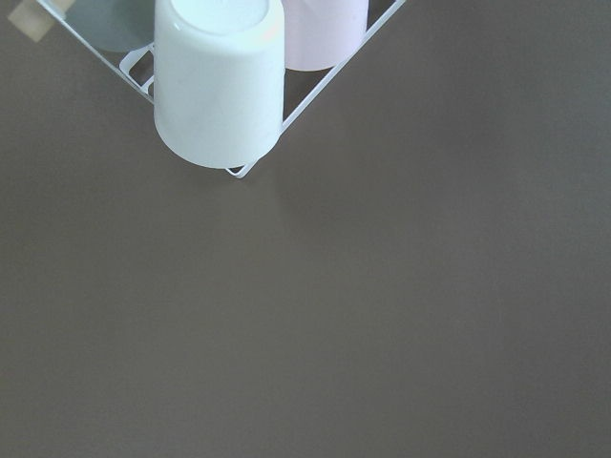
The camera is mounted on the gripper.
Query: camera to the surface at (435, 414) distance pls
Result: 33.2 centimeters.
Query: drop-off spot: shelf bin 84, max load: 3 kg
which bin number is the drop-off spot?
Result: the drop-off spot is shelf bin 84.
Query: distance the surface at (49, 406) and the surface at (76, 365)
Result: Best guess: 4.0 centimeters.
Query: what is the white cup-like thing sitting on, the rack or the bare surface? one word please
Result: rack
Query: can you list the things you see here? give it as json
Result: ["white upside-down cup", "pale pink cup", "greyish-green cup-like item", "white wire rack", "light wood-coloured piece"]
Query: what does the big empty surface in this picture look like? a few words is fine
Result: plain, dark grey-brown surface
Query: Is the upturned white mug at (217, 81) nearer to the camera than the surface at (479, 414), or the other way round?
Result: The upturned white mug at (217, 81) is nearer the lens.
Query: Please give distance of the upturned white mug at (217, 81) from the surface at (493, 104).
Result: Somewhere around 22.8 centimeters.
